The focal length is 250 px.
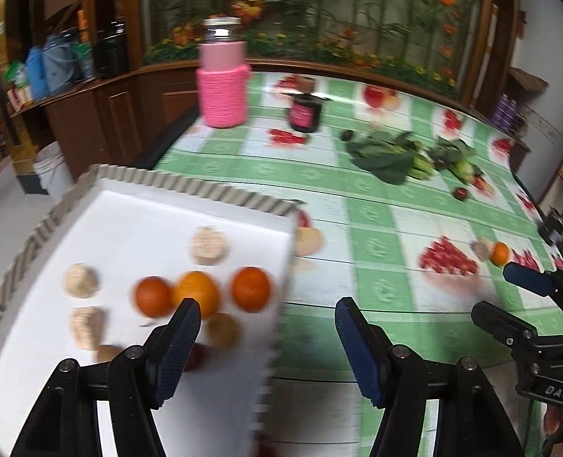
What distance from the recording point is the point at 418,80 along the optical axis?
3.368 feet

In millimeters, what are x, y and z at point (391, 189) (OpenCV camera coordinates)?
(146, -52, 309)

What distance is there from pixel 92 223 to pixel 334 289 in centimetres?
24.1

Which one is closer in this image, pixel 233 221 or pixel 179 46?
pixel 233 221

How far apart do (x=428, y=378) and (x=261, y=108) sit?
0.50 metres

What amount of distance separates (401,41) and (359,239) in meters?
1.33

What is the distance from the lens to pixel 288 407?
13.4cm

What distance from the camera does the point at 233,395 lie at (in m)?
0.13

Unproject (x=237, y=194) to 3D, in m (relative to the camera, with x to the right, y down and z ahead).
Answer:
(-0.038, -0.030, 0.216)

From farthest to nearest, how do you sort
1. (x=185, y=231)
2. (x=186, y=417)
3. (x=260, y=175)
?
(x=260, y=175) > (x=185, y=231) > (x=186, y=417)

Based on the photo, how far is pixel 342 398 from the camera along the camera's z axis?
139 mm

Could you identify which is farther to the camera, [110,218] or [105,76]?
[105,76]

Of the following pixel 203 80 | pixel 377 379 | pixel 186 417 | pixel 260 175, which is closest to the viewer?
pixel 377 379

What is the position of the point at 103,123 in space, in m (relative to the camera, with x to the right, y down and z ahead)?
(-0.912, -0.558, 0.985)

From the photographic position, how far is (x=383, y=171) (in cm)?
32.4

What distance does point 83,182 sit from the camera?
0.20m

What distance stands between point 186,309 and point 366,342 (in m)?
0.07

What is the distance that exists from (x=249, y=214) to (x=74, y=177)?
163.5 centimetres

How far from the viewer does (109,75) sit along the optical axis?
868 mm

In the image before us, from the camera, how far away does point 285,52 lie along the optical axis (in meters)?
0.99

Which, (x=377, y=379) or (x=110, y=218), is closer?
(x=377, y=379)

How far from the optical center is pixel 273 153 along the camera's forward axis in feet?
1.11

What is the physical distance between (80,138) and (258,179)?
53.95 inches
